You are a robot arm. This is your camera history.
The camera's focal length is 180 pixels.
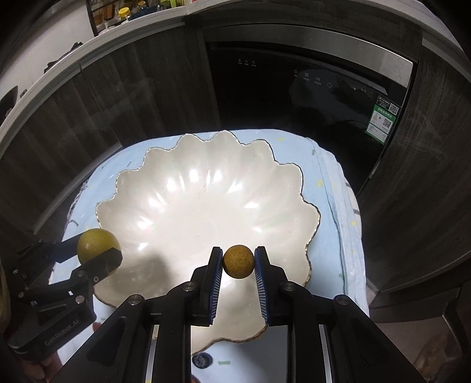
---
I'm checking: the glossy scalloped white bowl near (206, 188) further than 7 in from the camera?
yes
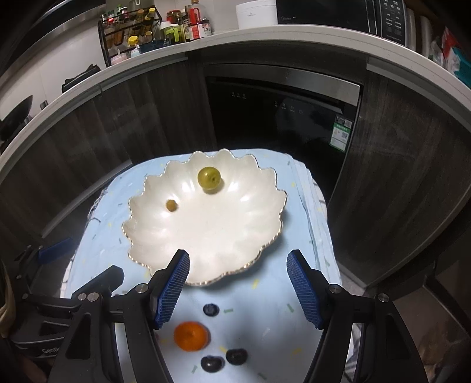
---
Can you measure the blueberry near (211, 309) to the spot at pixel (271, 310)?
about 3.4 in
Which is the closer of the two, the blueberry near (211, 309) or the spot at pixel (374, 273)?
the blueberry near (211, 309)
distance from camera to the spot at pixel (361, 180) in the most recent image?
about 14.8 in
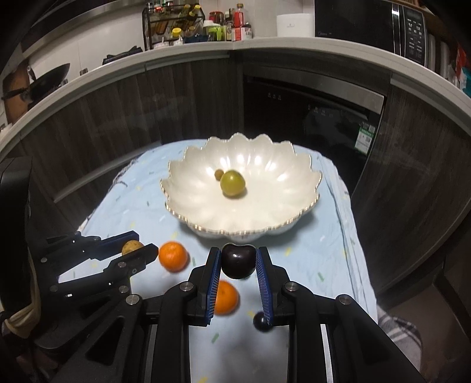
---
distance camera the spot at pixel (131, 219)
about 12.7 in
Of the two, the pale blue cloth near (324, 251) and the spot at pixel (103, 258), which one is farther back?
the pale blue cloth near (324, 251)
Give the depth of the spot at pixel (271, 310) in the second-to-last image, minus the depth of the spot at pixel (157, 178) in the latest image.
-7.5 in
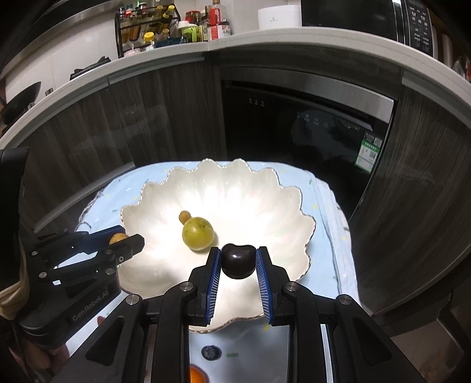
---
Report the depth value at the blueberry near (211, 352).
about 6.2 in
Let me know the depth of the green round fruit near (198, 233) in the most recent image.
about 9.6 in
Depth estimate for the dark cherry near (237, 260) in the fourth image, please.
about 4.7 in
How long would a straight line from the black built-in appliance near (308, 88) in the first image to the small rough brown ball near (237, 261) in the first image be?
about 14.7 in
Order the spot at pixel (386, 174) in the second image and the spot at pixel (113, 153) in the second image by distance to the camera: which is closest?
the spot at pixel (386, 174) in the second image
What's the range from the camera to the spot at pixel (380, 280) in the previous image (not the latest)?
about 18.5 in
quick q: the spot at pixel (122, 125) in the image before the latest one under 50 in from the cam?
yes
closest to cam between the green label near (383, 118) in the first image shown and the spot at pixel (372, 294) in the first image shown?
the green label near (383, 118) in the first image shown
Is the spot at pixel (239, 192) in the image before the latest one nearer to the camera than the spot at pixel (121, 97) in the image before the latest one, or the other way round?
the spot at pixel (239, 192) in the image before the latest one
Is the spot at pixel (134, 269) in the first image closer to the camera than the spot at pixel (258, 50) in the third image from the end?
yes
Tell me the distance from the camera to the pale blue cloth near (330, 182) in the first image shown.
about 10.0 in
